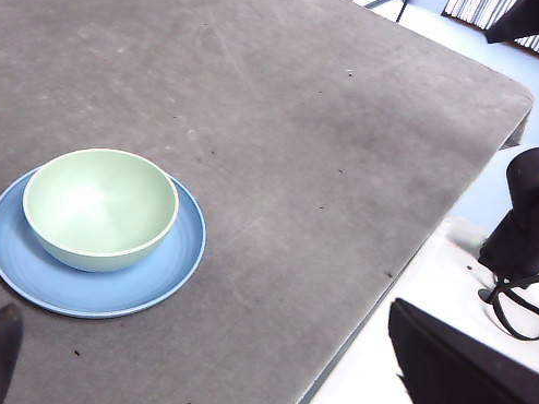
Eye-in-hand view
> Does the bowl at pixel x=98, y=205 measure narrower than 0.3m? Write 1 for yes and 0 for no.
1
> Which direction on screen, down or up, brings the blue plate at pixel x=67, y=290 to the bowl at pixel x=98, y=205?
up
